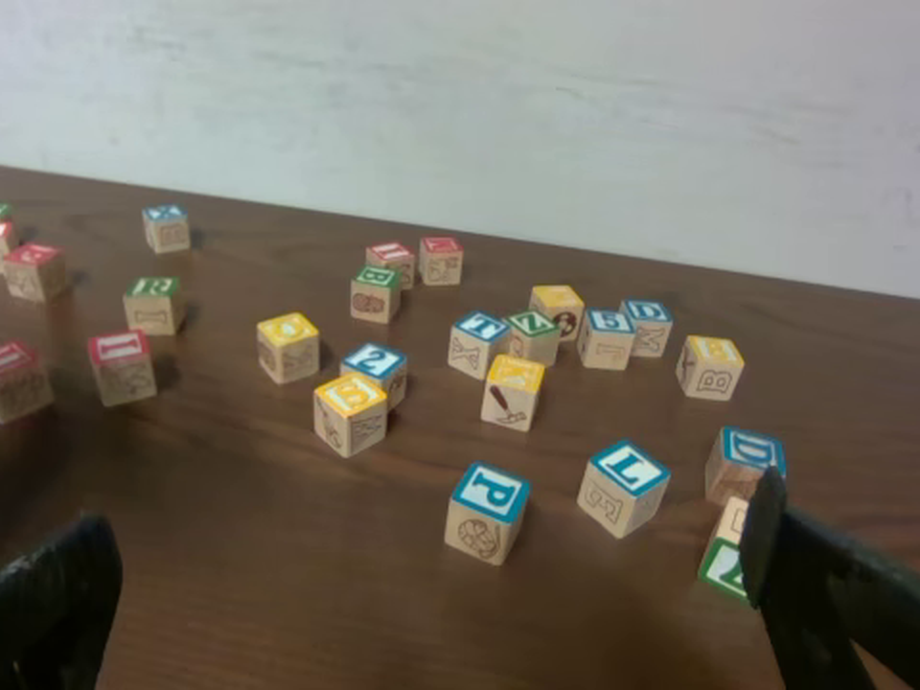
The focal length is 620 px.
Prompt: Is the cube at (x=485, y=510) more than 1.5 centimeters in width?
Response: Yes.

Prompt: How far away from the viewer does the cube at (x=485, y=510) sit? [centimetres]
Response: 27.9 centimeters.

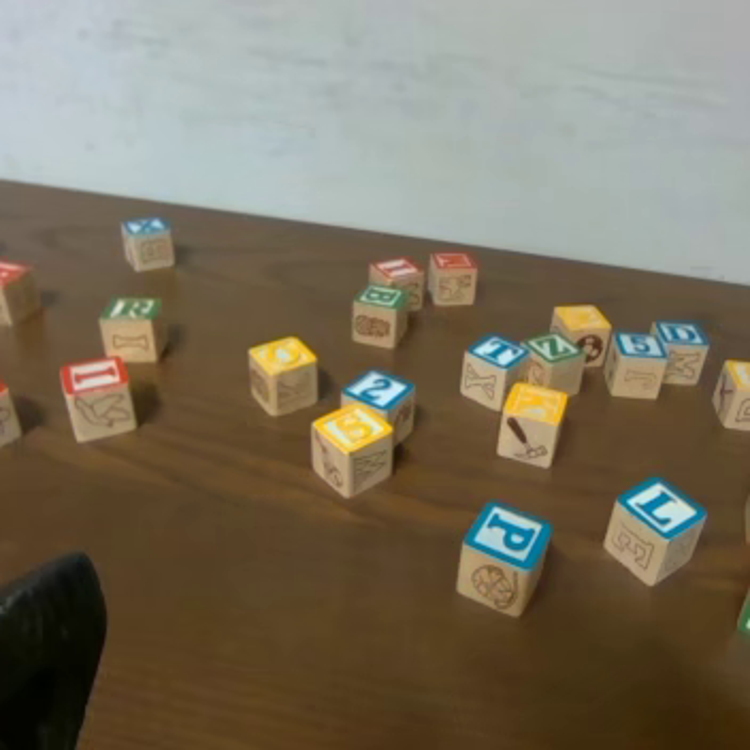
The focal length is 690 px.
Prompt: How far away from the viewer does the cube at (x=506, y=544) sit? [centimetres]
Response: 28.5 centimeters.

